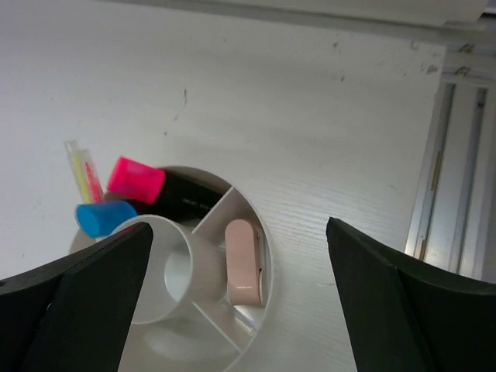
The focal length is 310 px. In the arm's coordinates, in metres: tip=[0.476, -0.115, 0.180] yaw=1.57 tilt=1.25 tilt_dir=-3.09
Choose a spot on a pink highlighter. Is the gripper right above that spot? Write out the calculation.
Pink highlighter: pixel (150, 185)
Spot straight below the gripper: (258, 253)
Gap right in the image ≈ -0.072 m
Gap up in the image ≈ 0.044 m
Image right, in the arm's axes = (cos(yaw), sin(yaw)) = (cos(1.57), sin(1.57)) = (0.001, 1.000)
Image up, in the arm's axes = (-sin(yaw), cos(yaw)) = (-1.000, 0.001)
Move = gap right × image right + gap up × image up = -0.072 × (0.001, 1.000) + 0.044 × (-1.000, 0.001) = (-0.044, -0.072) m
Goal = tip + move = (0.476, -0.115) + (-0.044, -0.072) = (0.432, -0.187) m
Distance to move = √((-0.044)² + (-0.072)²) = 0.084 m
Lined up (within 0.02 m)? 0.084 ≥ 0.02, so no
